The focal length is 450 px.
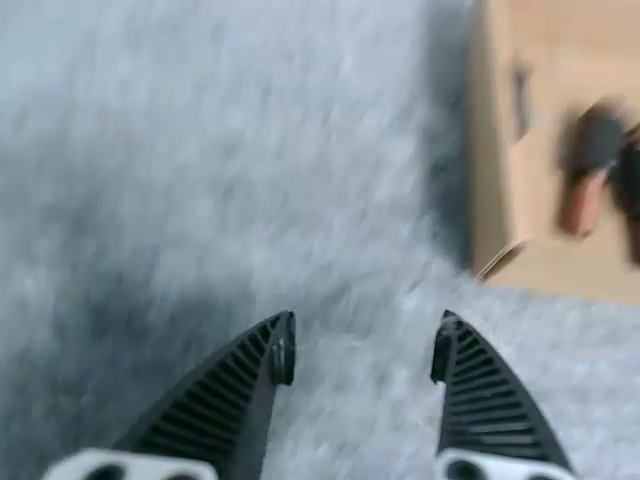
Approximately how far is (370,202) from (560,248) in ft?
0.282

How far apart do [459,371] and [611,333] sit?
0.118 meters

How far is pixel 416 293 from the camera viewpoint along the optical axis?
18.3 cm

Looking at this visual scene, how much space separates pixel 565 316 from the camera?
184 mm

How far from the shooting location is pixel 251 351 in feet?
0.358

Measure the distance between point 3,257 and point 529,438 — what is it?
190 millimetres

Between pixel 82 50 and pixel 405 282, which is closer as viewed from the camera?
pixel 405 282

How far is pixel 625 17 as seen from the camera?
236 millimetres

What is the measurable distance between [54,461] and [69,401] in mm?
19

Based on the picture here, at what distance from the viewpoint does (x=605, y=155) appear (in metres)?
0.202

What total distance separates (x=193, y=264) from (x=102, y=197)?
5.0 cm

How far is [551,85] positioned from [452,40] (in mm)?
58

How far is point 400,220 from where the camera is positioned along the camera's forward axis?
0.197 meters

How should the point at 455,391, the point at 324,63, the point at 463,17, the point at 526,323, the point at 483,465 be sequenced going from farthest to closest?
the point at 463,17, the point at 324,63, the point at 526,323, the point at 455,391, the point at 483,465

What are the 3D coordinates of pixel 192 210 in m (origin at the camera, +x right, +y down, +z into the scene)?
(-0.059, -0.013, 0.190)

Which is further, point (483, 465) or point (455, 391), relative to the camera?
point (455, 391)

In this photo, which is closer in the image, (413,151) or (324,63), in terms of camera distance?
(413,151)

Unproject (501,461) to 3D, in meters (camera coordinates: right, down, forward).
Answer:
(0.028, 0.037, 0.075)

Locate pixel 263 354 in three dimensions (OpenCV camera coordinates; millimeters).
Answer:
(-17, 28, 111)

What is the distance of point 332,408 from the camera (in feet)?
0.532

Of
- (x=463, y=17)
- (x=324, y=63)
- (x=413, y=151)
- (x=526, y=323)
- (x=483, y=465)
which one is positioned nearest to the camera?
(x=483, y=465)

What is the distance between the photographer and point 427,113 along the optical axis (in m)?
0.226

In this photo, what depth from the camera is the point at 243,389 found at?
0.098 m
